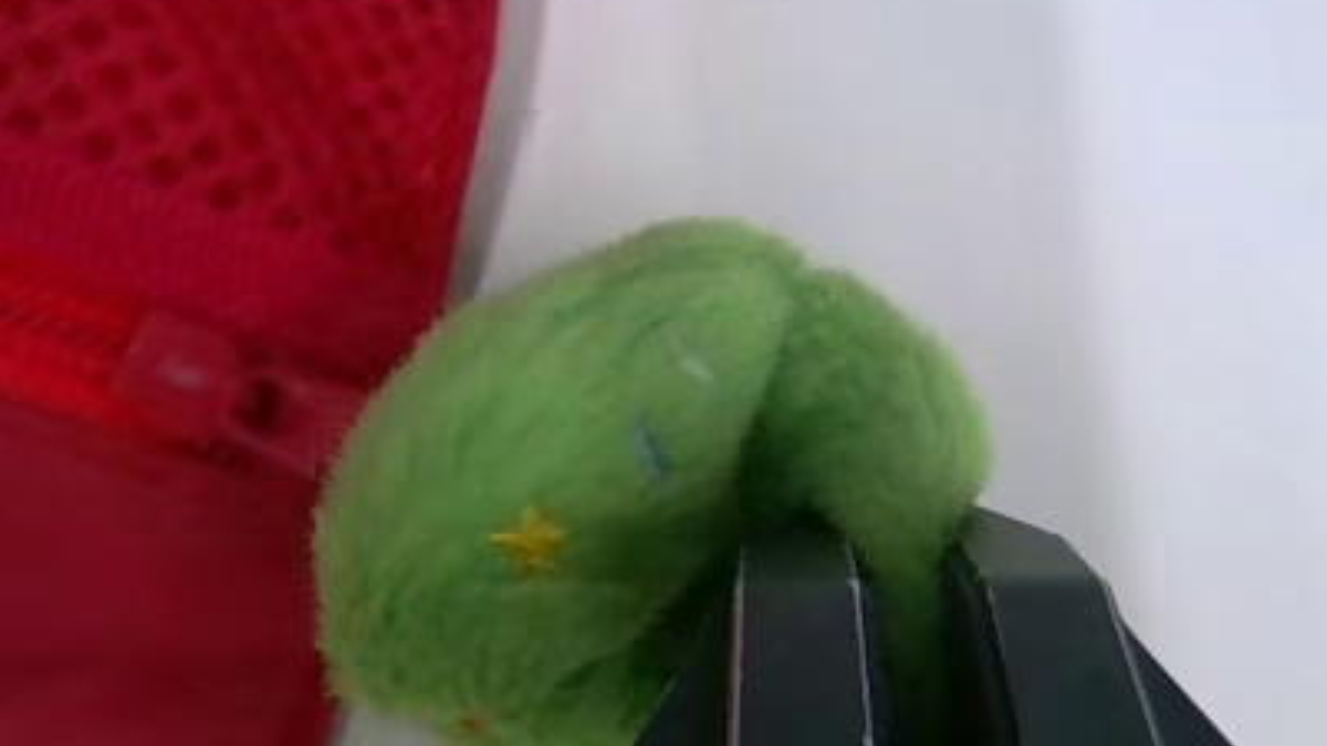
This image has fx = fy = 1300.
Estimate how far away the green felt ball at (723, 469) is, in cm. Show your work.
True size ≈ 4.7 cm
Edges: (321, 594), (974, 392)
Size in pixels = sqrt((974 - 321)^2 + (594 - 392)^2) = 684 px
Distance = focal length * true size / size in pixels = 1300 * 4.7 / 684 = 8.9 cm
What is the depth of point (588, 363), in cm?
8.7
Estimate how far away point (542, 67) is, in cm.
14.3
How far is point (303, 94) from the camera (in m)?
0.129
